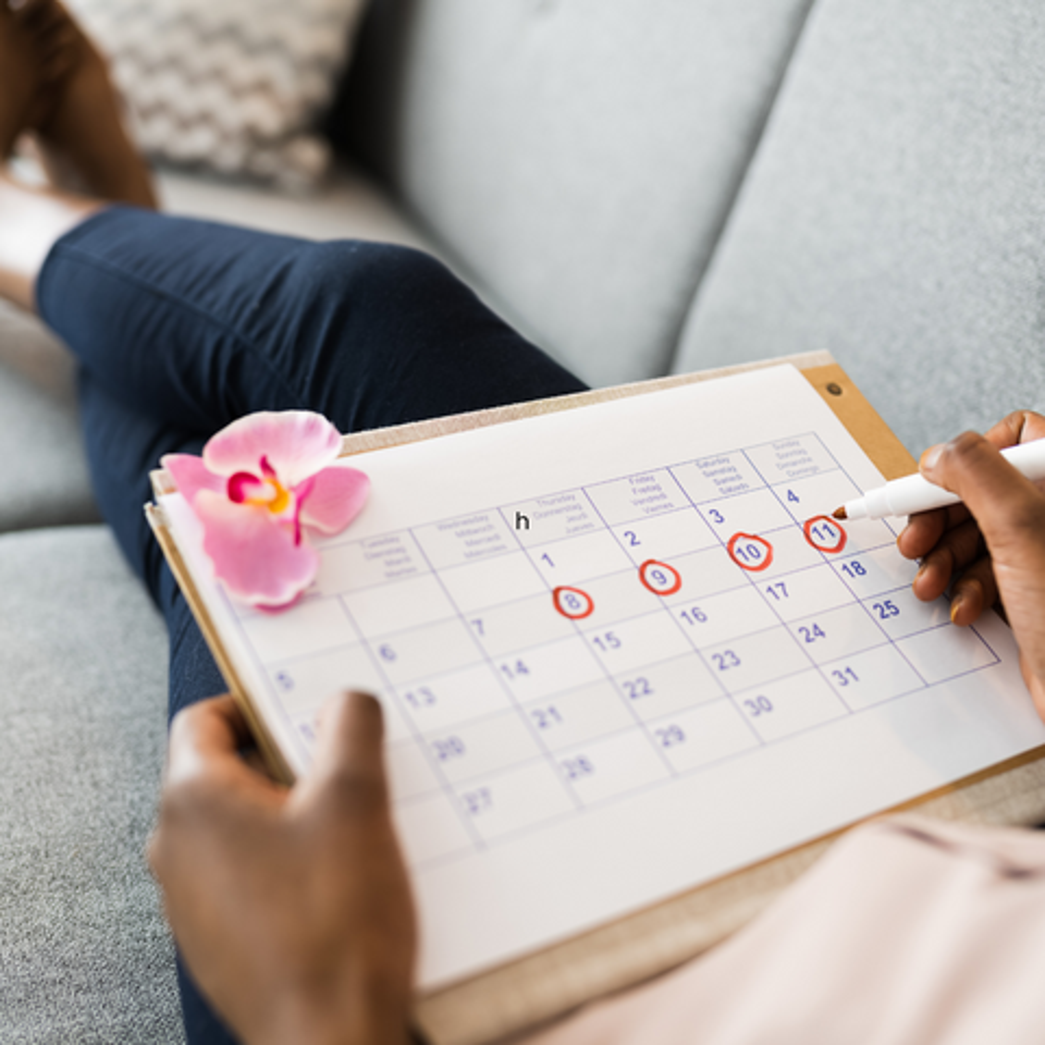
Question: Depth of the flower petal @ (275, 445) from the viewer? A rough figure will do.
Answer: 62 centimeters

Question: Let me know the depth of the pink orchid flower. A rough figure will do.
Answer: 60 centimeters

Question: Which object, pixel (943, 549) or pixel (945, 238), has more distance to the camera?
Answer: pixel (945, 238)

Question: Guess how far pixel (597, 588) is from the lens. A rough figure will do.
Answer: 62 centimeters

